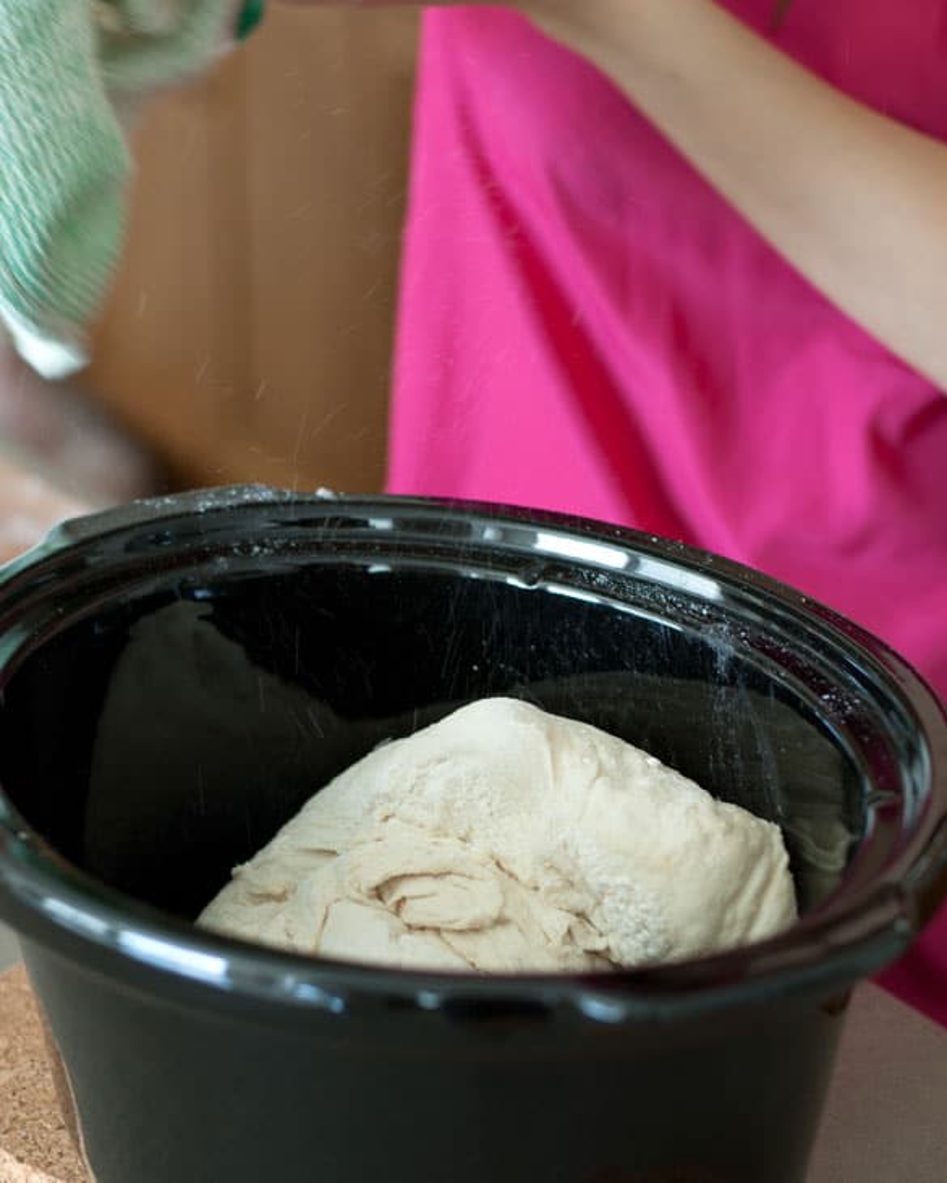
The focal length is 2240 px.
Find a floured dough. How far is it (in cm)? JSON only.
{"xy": [510, 855], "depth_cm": 72.1}
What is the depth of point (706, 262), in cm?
97.6
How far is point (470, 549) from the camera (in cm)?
76.3
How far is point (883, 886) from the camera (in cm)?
60.0
